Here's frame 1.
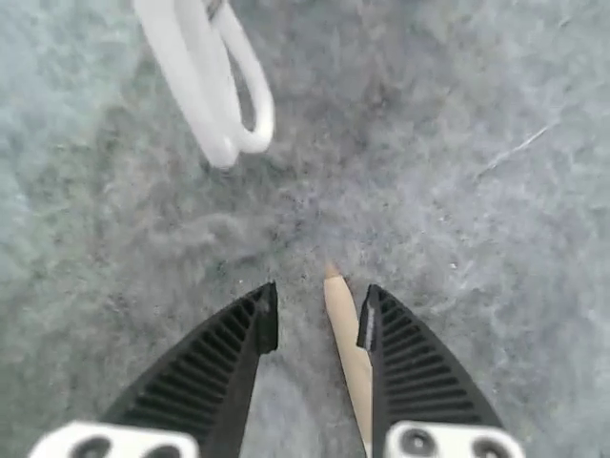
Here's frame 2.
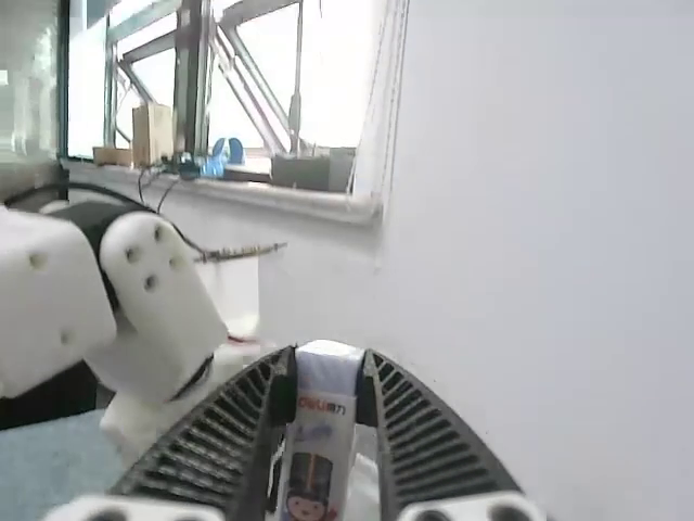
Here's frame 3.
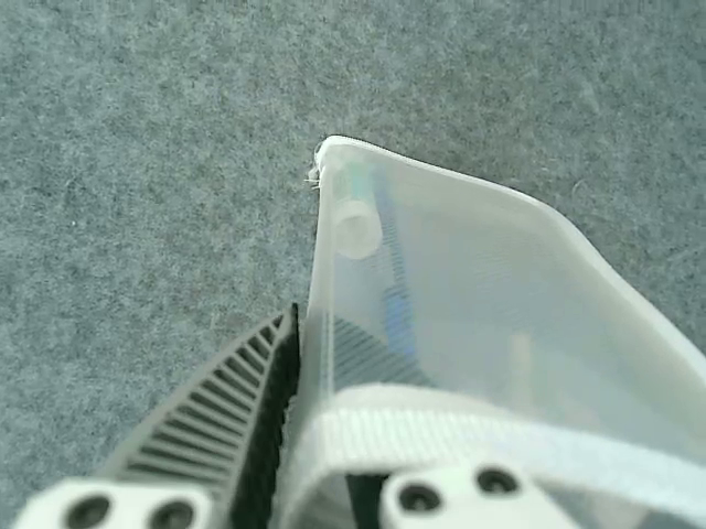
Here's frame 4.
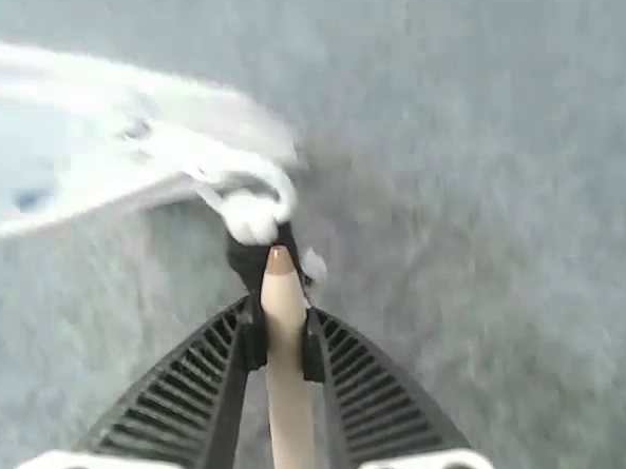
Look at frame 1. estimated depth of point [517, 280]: 183 millimetres
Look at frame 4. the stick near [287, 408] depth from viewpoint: 134 millimetres
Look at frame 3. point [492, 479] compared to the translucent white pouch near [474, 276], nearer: Point [492, 479]
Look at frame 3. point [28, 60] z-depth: 233 millimetres
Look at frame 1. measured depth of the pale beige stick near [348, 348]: 168 millimetres
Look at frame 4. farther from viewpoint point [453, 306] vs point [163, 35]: Point [163, 35]
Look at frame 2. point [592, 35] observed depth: 429 millimetres
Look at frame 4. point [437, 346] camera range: 233 millimetres
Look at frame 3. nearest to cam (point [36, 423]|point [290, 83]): Point [36, 423]
